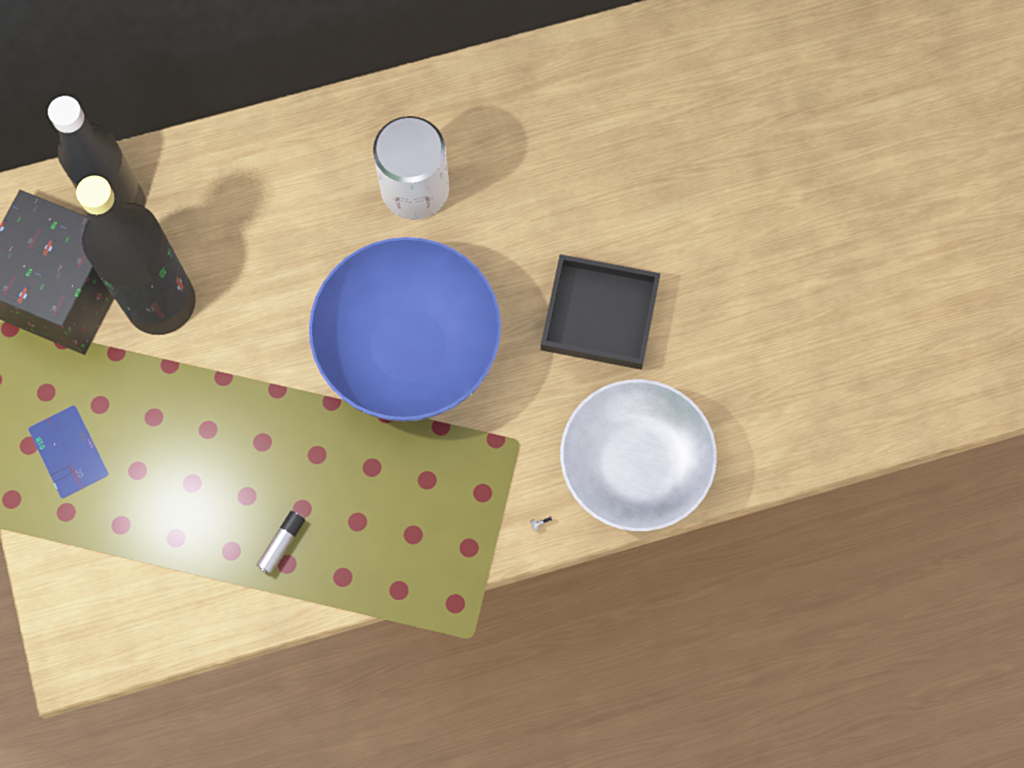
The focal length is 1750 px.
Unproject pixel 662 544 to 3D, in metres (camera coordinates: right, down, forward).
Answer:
(0.222, 0.237, 2.594)

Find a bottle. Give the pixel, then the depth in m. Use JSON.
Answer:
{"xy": [135, 260], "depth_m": 1.666}

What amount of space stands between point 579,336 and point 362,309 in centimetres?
23.0

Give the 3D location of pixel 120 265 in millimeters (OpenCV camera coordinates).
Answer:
(-371, -112, 1665)

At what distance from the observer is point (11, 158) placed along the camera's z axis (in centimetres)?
213.2

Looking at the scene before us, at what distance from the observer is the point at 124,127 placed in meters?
2.14

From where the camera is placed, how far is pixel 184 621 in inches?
69.61

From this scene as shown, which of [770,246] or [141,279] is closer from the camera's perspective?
[141,279]

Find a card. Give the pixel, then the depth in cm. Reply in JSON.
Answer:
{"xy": [68, 451], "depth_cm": 181.6}

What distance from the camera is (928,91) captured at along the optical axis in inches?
75.87

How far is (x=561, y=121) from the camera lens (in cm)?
192.0

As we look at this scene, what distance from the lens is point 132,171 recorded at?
1.84 metres

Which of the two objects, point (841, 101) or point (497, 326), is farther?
point (841, 101)

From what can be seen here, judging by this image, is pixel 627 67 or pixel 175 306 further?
pixel 627 67

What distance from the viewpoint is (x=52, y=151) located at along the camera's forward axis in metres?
2.15

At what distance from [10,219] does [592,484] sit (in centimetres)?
65.1

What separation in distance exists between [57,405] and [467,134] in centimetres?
52.5

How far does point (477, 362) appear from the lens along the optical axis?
5.960 feet

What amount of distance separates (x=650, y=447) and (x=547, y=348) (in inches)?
5.88
